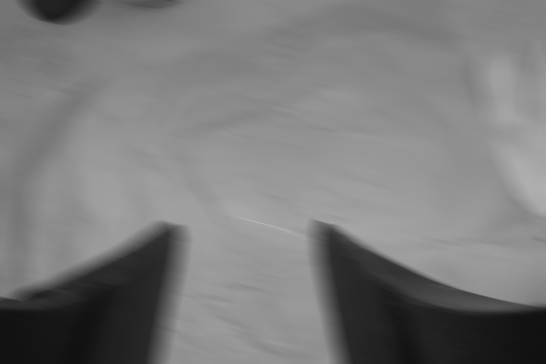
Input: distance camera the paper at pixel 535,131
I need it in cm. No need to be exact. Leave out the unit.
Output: 30
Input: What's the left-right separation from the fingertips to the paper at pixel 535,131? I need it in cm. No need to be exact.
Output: 26 to the right
